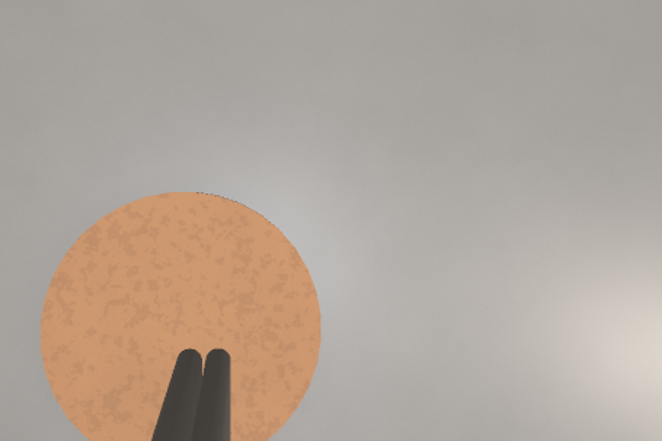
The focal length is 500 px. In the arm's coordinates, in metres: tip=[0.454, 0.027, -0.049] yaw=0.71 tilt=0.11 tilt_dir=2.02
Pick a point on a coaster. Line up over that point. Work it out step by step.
Coaster: pixel (175, 302)
Where the gripper would land: (213, 332)
Error right in the image ~ -0.013 m
Error up in the image ~ 0.010 m
Image right, in the arm's axes = (cos(yaw), sin(yaw)) = (cos(0.71), sin(0.71)) = (0.758, 0.652)
Image up, in the arm's axes = (-sin(yaw), cos(yaw)) = (-0.652, 0.758)
Move = error right * image right + error up * image up = -0.013 * (0.758, 0.652) + 0.010 * (-0.652, 0.758) = (-0.016, -0.001) m
Target = tip + move = (0.454, 0.027) + (-0.016, -0.001) = (0.438, 0.026) m
Length of the move = sqrt((-0.016)**2 + (-0.001)**2) = 0.016 m
Lined up before moving (within 0.02 m)? 0.016 < 0.02, so yes
